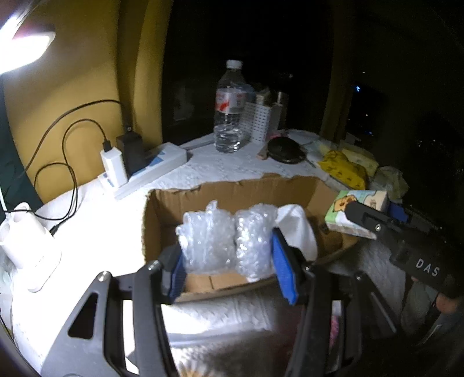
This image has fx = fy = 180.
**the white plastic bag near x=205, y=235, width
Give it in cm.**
3 cm

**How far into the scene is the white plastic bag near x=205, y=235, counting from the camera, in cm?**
10 cm

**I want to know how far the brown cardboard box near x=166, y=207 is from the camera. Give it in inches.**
9 in

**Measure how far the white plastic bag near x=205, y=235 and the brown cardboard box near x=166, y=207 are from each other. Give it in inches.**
5 in

